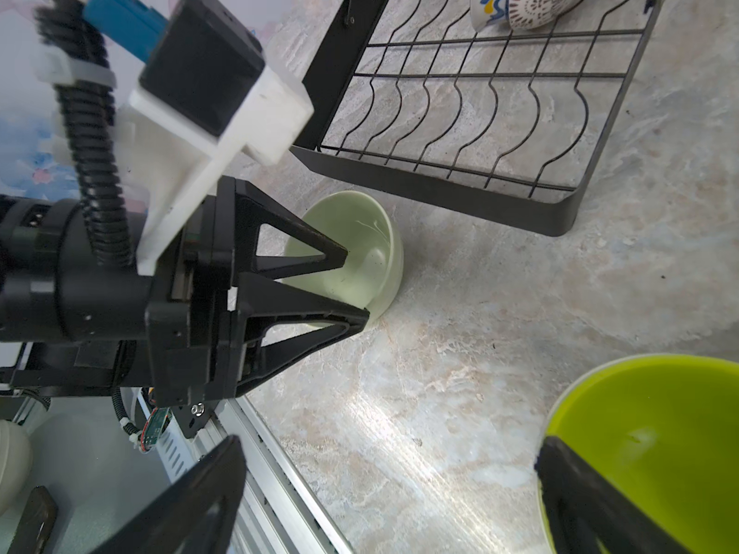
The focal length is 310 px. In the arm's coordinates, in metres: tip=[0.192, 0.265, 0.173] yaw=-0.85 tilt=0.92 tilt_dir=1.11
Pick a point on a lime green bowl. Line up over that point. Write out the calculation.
Lime green bowl: pixel (714, 447)
Where the gripper would land: (492, 425)
Gap right in the image ≈ 0.111 m
Gap up in the image ≈ -0.002 m
Image right, in the arm's axes = (cos(yaw), sin(yaw)) = (cos(-0.85), sin(-0.85)) = (0.660, -0.751)
Image up, in the arm's axes = (-sin(yaw), cos(yaw)) = (0.751, 0.660)
Move = gap right × image right + gap up × image up = 0.111 × (0.660, -0.751) + (-0.002) × (0.751, 0.660) = (0.072, -0.085) m
Goal = tip + move = (0.192, 0.265) + (0.072, -0.085) = (0.264, 0.180) m
Length of the move = √(0.072² + (-0.085)²) = 0.111 m
Lined up before moving (within 0.02 m)? 0.111 ≥ 0.02, so no
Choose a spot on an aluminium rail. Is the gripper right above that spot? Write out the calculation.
Aluminium rail: pixel (268, 460)
Where the gripper would land: (492, 425)
Gap right in the image ≈ -0.224 m
Gap up in the image ≈ -0.039 m
Image right, in the arm's axes = (cos(yaw), sin(yaw)) = (cos(-0.85), sin(-0.85)) = (0.660, -0.751)
Image up, in the arm's axes = (-sin(yaw), cos(yaw)) = (0.751, 0.660)
Move = gap right × image right + gap up × image up = -0.224 × (0.660, -0.751) + (-0.039) × (0.751, 0.660) = (-0.177, 0.142) m
Goal = tip + move = (0.192, 0.265) + (-0.177, 0.142) = (0.015, 0.407) m
Length of the move = √((-0.177)² + 0.142²) = 0.227 m
Lined up (within 0.02 m)? 0.227 ≥ 0.02, so no
